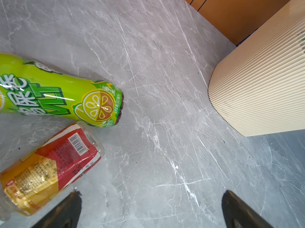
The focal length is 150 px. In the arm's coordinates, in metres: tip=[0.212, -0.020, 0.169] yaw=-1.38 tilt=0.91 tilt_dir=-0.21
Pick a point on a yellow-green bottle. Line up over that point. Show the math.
Yellow-green bottle: at (39, 90)
Spot straight below the gripper: (104, 185)
Error right in the picture ≈ -0.096 m
Error up in the picture ≈ 0.103 m
Picture right, in the arm's axes = (cos(yaw), sin(yaw)) = (cos(-1.38), sin(-1.38)) = (0.190, -0.982)
Picture up, in the arm's axes = (-sin(yaw), cos(yaw)) = (0.982, 0.190)
Move = error right · picture right + error up · picture up = -0.096 · (0.190, -0.982) + 0.103 · (0.982, 0.190) = (0.083, 0.114) m
New position = tip + move = (0.212, -0.020) + (0.083, 0.114) = (0.295, 0.094) m
Length of the move = √(0.083² + 0.114²) = 0.141 m
Lined up already (within 0.02 m)? 0.141 ≥ 0.02, so no
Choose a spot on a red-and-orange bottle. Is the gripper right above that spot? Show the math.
Red-and-orange bottle: at (50, 169)
Spot straight below the gripper: (104, 185)
Error right in the picture ≈ -0.069 m
Error up in the picture ≈ 0.022 m
Picture right, in the arm's axes = (cos(yaw), sin(yaw)) = (cos(-1.38), sin(-1.38)) = (0.190, -0.982)
Picture up, in the arm's axes = (-sin(yaw), cos(yaw)) = (0.982, 0.190)
Move = error right · picture right + error up · picture up = -0.069 · (0.190, -0.982) + 0.022 · (0.982, 0.190) = (0.008, 0.072) m
New position = tip + move = (0.212, -0.020) + (0.008, 0.072) = (0.220, 0.052) m
Length of the move = √(0.008² + 0.072²) = 0.072 m
Lined up (within 0.02 m)? 0.072 ≥ 0.02, so no
